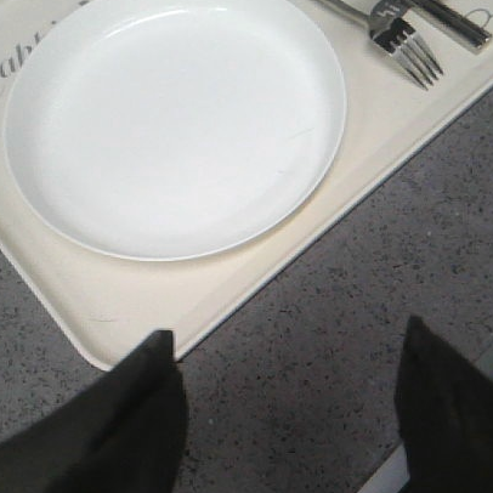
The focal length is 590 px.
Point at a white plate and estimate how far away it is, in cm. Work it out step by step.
Location: (177, 112)
Endpoints: (6, 151), (344, 84)
Apparent span = sqrt((344 - 6)**2 + (151 - 84)**2) = 345 px
Real span ~ 18.3 cm
Depth = focal length * real span / apparent span = 590 * 18.3 / 345 = 31.3 cm
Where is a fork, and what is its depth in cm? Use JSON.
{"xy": [394, 33], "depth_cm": 33.8}
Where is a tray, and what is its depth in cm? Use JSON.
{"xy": [107, 300], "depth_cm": 29.7}
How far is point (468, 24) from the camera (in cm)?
35.5
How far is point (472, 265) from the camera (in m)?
0.298
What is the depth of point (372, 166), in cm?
32.1
